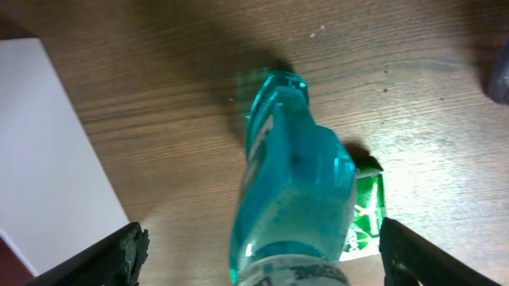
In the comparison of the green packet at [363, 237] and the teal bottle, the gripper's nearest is the teal bottle.
